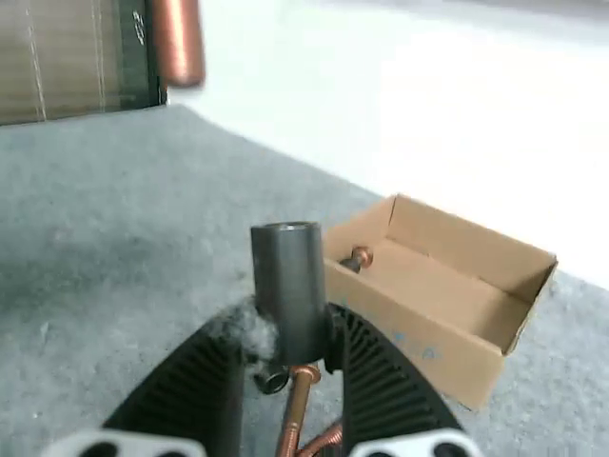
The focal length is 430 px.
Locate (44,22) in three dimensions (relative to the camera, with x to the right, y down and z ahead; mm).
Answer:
(-374, -285, 590)

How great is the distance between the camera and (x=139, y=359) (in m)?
0.269

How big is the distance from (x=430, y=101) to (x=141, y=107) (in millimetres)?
505

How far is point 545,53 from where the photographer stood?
0.383 meters

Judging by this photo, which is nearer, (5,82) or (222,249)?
(222,249)

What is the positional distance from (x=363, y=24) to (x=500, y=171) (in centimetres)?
22.0

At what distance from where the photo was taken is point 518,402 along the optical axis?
279 millimetres

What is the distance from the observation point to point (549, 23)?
37.3 centimetres

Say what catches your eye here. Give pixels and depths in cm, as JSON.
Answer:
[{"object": "box", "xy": [447, 296], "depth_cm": 36.5}, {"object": "dark sleeve", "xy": [287, 287], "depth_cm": 11.2}]

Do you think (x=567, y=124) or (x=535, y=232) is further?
(x=535, y=232)

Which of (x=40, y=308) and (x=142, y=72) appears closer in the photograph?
(x=40, y=308)

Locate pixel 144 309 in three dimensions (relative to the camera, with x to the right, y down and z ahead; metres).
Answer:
(-0.122, 0.058, 0.307)

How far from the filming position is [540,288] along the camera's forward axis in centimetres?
35.1

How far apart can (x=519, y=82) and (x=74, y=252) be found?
0.421 m

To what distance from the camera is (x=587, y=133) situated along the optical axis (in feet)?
1.257

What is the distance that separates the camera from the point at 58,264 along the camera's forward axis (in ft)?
1.111

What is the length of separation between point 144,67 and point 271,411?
0.642 m

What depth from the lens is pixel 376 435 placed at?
0.258 ft
